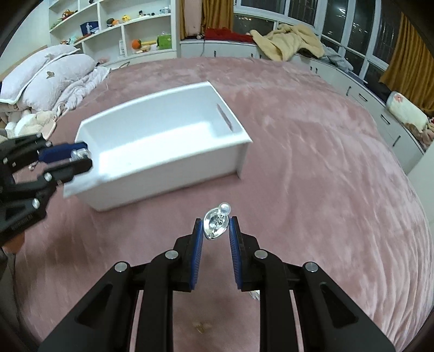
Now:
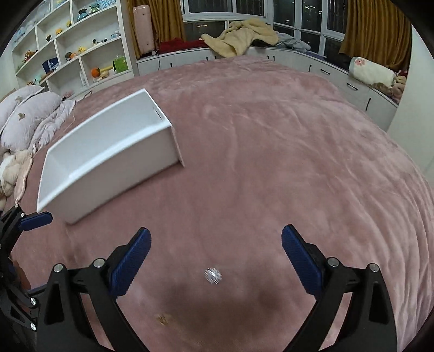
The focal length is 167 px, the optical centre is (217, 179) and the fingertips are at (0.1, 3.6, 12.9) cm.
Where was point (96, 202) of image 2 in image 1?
[137, 195]
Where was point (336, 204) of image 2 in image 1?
[360, 243]
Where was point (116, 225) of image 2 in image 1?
[160, 227]
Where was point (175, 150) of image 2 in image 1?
[238, 160]
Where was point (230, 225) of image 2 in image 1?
[280, 248]
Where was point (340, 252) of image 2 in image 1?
[354, 286]
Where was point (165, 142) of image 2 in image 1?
[234, 153]
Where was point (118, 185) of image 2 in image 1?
[167, 184]
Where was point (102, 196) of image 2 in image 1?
[147, 192]
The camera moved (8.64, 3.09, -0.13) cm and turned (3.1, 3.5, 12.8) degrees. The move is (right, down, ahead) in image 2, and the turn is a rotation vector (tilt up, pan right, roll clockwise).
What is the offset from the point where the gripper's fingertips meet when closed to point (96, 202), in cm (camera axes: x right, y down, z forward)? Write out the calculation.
In image 1: (137, 195)
Lens distortion: too large to triangulate
Depth by eye ~ 25.2 cm
Right of the camera ~ -22.6 cm
Down from the camera ~ 4.2 cm
From the fingertips = (right, down, depth) - fingertips = (-22.6, 4.2, 25.2) - (0.1, 3.6, 12.9) = (-22.7, 0.6, 12.3) cm
Would the fingertips close on that exact spot? no
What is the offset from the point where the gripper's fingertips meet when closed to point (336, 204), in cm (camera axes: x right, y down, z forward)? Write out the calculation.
In image 1: (360, 243)
Lens distortion: too large to triangulate
Depth by eye ~ 23.3 cm
Right of the camera ~ 20.7 cm
Down from the camera ~ 4.3 cm
From the fingertips = (right, down, depth) - fingertips = (20.7, 4.3, 23.3) - (0.1, 3.6, 12.9) = (20.6, 0.7, 10.4) cm
Would the fingertips close on that exact spot? no
